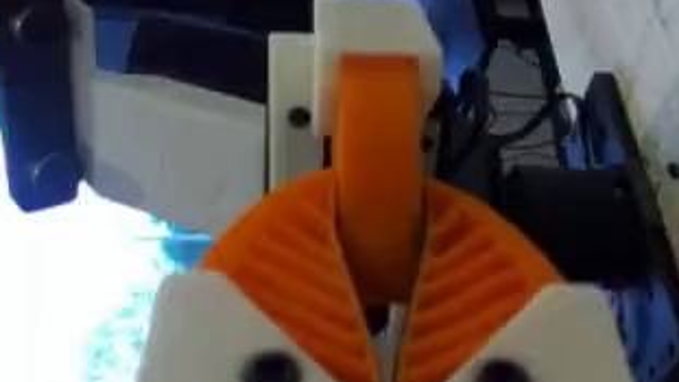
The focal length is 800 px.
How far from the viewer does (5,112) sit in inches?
12.88

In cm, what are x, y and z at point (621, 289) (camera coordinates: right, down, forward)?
(15.2, 5.3, 42.4)

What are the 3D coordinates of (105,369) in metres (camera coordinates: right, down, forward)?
(-0.755, 0.581, 2.649)

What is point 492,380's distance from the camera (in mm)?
142

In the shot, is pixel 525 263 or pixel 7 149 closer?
pixel 525 263

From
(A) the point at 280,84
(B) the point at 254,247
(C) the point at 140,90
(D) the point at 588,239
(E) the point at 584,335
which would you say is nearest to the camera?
(E) the point at 584,335

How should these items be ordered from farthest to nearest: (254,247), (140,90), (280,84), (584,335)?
(140,90) → (280,84) → (254,247) → (584,335)

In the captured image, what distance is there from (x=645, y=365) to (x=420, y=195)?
26.4cm

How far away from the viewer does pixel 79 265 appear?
113.73 inches

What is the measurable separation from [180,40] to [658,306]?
0.839ft

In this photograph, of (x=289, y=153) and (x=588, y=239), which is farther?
(x=588, y=239)

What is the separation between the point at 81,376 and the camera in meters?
2.62

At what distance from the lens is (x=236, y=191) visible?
31.1 centimetres

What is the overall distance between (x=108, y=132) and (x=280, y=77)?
0.333 ft

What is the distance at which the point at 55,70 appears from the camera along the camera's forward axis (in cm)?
32.4

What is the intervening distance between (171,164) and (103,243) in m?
2.77

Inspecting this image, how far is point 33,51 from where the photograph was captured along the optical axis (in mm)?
319

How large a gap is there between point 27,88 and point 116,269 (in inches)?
105.87

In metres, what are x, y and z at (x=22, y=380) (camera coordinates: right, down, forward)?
(-0.987, 0.593, 2.565)

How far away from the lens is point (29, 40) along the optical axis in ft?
1.03

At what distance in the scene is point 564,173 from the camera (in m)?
0.43

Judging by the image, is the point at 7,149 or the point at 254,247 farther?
the point at 7,149

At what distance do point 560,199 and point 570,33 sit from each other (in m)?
0.21
